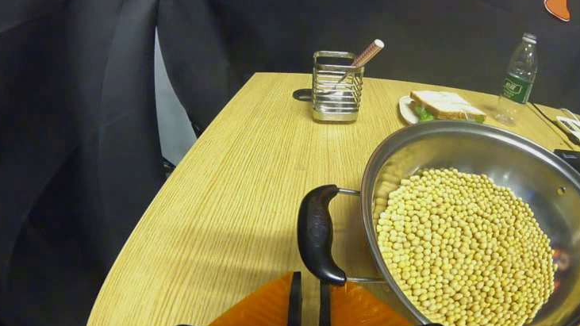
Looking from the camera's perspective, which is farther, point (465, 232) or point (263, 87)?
point (263, 87)

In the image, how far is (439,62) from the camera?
556 millimetres

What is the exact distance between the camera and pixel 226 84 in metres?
0.74

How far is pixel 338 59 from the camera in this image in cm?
34.3

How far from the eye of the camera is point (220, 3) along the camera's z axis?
1.860 ft

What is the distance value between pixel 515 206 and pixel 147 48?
759mm

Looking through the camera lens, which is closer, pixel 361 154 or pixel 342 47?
pixel 361 154

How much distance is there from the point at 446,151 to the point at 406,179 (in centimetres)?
6.2

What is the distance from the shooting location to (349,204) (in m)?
0.24

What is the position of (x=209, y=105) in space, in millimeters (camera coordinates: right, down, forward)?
(-244, -193, 721)

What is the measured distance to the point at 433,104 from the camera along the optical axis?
0.36 meters

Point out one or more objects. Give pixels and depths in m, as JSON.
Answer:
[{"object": "sandwich", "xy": [445, 104], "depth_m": 0.357}]

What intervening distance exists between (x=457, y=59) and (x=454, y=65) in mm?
24

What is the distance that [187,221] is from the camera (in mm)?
229

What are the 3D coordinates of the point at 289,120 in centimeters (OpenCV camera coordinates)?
(-0.2, -7.5, 38.8)

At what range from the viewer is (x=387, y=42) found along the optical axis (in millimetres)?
551

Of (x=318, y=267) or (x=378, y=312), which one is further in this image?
(x=318, y=267)

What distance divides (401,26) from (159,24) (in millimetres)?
625
